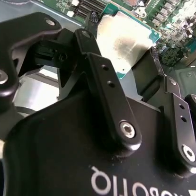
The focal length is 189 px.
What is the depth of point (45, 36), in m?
0.10
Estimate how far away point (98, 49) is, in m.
0.11
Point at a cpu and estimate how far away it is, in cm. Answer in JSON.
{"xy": [122, 39], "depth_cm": 15.0}
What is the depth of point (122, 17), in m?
0.14
